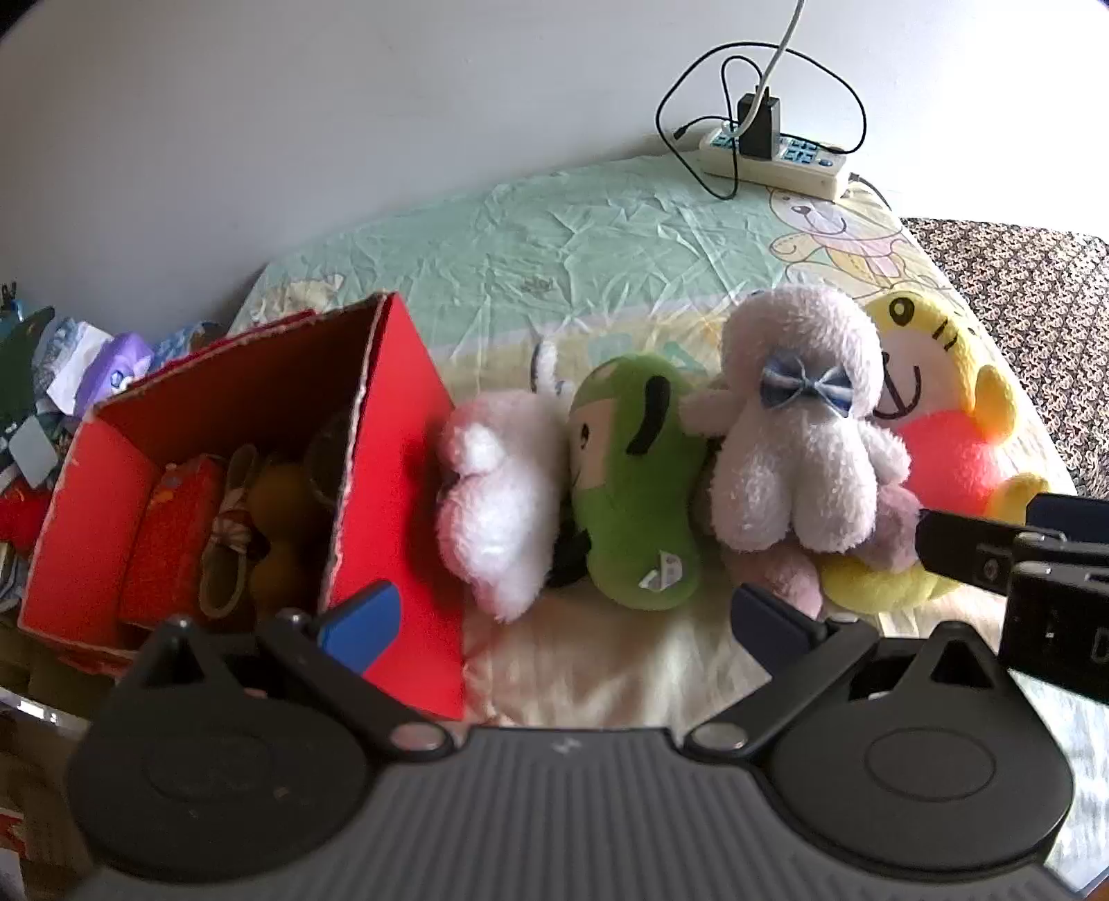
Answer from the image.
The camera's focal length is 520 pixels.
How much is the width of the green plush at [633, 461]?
Approximately 6.0 centimeters.
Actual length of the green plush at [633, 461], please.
Approximately 12.4 centimeters.
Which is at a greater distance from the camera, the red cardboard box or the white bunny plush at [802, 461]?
The red cardboard box.
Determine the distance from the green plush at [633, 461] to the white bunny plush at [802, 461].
Approximately 7.8 centimeters.
